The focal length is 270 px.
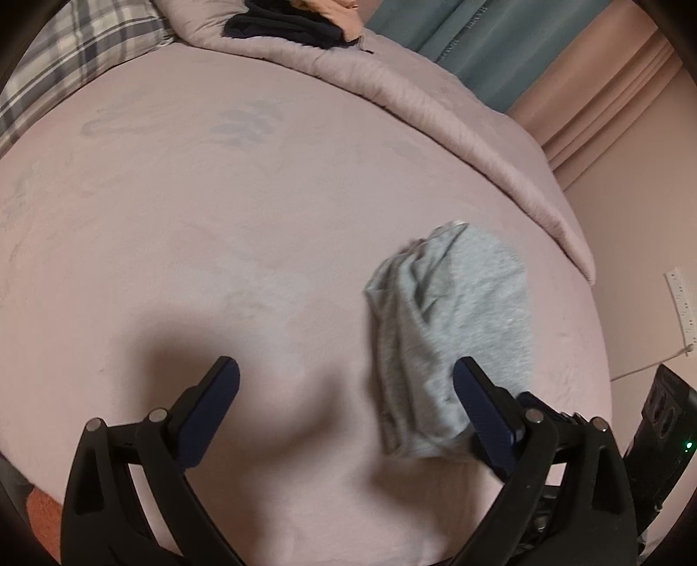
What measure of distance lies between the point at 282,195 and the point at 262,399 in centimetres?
19.9

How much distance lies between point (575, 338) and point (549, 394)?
0.268 meters

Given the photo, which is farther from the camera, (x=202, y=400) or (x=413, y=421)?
(x=413, y=421)

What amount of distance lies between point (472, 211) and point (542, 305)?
236 mm

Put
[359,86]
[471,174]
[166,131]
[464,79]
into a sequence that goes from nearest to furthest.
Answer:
[166,131] → [359,86] → [471,174] → [464,79]

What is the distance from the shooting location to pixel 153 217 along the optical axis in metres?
0.189

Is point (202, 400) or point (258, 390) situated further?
point (258, 390)

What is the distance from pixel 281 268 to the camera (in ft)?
0.737

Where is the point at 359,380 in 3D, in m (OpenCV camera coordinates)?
(0.007, 0.076, 0.207)

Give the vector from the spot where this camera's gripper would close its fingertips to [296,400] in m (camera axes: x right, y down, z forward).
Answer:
(-0.038, 0.048, 0.048)

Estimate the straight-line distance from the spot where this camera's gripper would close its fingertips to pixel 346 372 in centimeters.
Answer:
8.2

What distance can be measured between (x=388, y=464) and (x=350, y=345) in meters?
0.108

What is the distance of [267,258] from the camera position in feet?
0.736

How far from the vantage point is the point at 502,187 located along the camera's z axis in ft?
1.902

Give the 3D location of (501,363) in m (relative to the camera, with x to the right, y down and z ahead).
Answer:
(0.138, 0.071, 0.209)

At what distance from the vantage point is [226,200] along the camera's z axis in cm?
23.2

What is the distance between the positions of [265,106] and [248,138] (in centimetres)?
10.4

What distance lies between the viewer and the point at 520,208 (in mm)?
618

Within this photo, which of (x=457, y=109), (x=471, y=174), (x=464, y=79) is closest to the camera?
(x=471, y=174)

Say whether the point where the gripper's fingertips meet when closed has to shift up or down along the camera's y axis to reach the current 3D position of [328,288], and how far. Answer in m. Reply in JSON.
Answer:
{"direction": "up", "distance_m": 0.033}

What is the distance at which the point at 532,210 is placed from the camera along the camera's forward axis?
0.606 m

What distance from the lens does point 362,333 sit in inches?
8.99

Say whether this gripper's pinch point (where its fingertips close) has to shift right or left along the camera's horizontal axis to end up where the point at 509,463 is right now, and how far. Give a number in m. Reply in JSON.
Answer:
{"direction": "right", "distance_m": 0.051}

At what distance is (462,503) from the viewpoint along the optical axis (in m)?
0.184

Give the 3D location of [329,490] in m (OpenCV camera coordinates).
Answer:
(-0.015, 0.148, 0.152)

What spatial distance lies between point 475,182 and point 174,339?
24.12 inches

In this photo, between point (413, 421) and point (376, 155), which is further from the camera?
point (376, 155)
